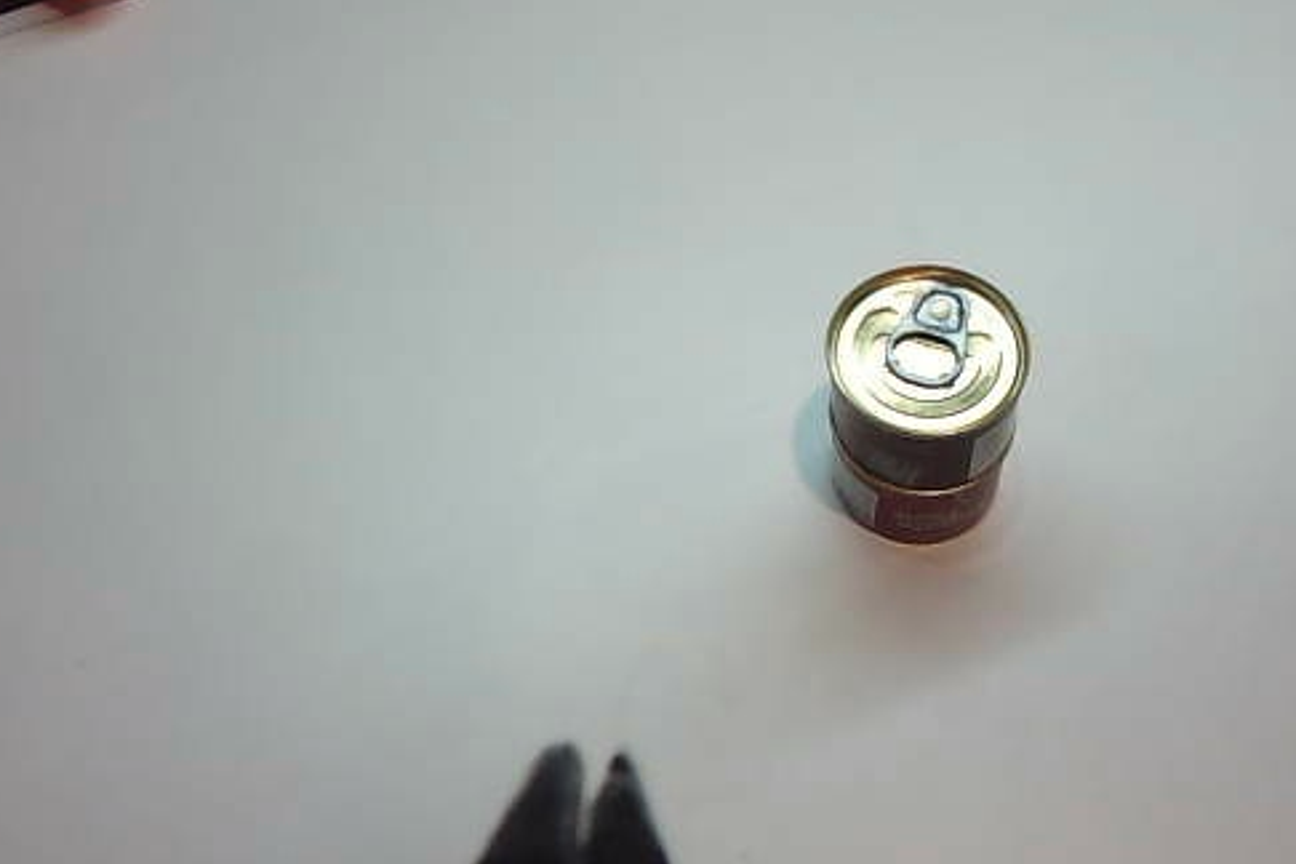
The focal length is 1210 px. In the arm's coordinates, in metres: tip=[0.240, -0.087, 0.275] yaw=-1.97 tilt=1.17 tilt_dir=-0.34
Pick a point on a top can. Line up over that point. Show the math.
Top can: pixel (929, 350)
Going straight down, the gripper lands: below the image
Error right in the image ≈ 0.047 m
Error up in the image ≈ 0.165 m
Image right, in the arm's axes = (cos(yaw), sin(yaw)) = (cos(-1.97), sin(-1.97)) = (-0.389, -0.921)
Image up, in the arm's axes = (-sin(yaw), cos(yaw)) = (0.921, -0.389)
Move = error right * image right + error up * image up = 0.047 * (-0.389, -0.921) + 0.165 * (0.921, -0.389) = (0.134, -0.107) m
New position = tip + move = (0.240, -0.087) + (0.134, -0.107) = (0.374, -0.194) m
Length of the move = sqrt(0.134^2 + (-0.107)^2) = 0.171 m
Already lined up (within 0.02 m)? 0.171 >= 0.02, so no
